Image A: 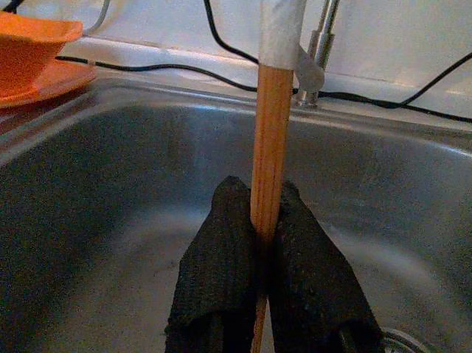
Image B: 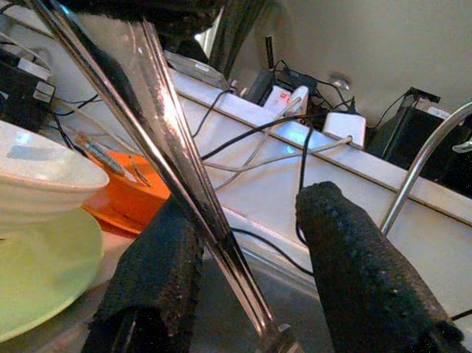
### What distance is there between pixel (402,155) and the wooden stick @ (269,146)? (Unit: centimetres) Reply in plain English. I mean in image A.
Roughly 34.4 cm in a straight line.

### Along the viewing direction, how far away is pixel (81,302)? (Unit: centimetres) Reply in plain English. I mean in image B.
The depth is 19.5 cm.

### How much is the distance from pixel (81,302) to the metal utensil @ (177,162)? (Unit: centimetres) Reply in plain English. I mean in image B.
Around 17.7 cm, point to point.

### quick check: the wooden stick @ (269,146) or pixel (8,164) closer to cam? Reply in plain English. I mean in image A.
I'd say the wooden stick @ (269,146).

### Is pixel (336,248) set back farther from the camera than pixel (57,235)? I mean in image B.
no

